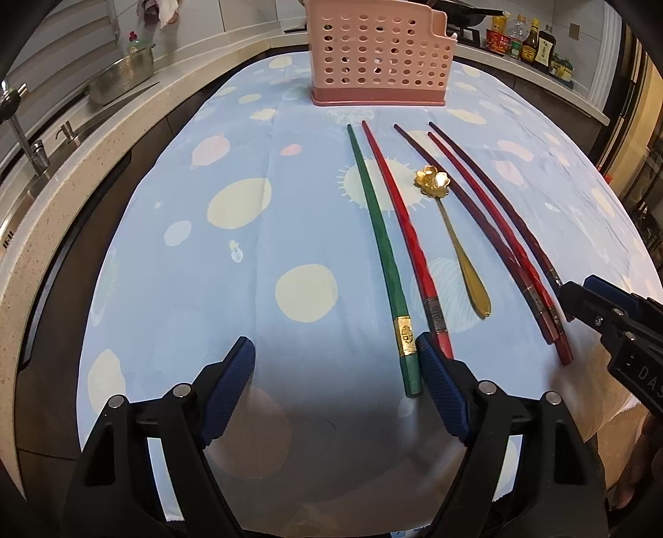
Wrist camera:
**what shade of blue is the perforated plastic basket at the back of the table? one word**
Pink

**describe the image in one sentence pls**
A black gripper with blue pads reaches over a spotted light blue tablecloth holding a green chopstick, several reddish ones, a gold spoon and a pink basket, with kitchen counters behind.

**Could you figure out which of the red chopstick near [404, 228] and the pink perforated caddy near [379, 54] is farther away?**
The pink perforated caddy

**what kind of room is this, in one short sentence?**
It's a kitchen, with a sink and counters around the table.

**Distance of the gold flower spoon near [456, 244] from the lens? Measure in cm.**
Approximately 14.9 centimetres

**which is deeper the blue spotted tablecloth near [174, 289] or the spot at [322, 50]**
The spot at [322, 50]

